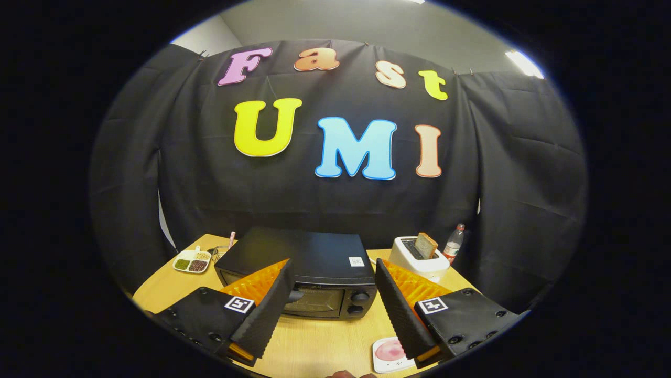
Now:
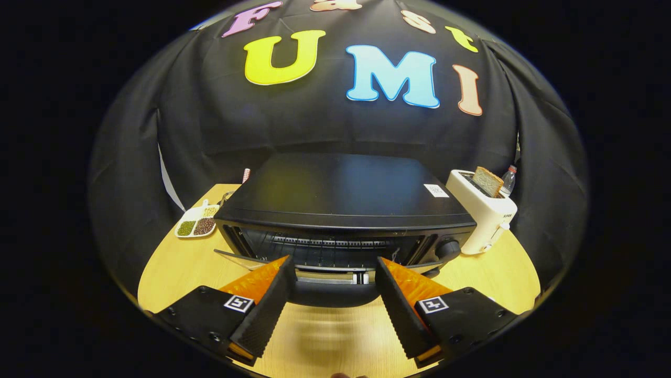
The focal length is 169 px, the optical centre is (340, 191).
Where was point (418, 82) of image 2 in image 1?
[377, 155]
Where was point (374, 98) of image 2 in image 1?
[338, 174]
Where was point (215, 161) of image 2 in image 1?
[206, 214]
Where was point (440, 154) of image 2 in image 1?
[397, 220]
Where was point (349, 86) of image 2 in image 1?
[317, 163]
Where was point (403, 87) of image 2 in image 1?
[363, 162]
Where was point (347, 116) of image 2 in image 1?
[315, 191]
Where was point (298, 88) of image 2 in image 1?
[276, 162]
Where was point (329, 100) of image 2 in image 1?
[301, 176]
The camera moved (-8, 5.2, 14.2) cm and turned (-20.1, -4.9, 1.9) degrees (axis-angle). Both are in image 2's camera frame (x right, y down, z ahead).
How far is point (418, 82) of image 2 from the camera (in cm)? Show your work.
Match in image 1: (377, 155)
Lens distortion: too large to triangulate
Depth ~ 45.4 cm
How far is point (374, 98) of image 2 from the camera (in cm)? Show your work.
Match in image 1: (338, 174)
Lens distortion: too large to triangulate
Depth ~ 49.1 cm
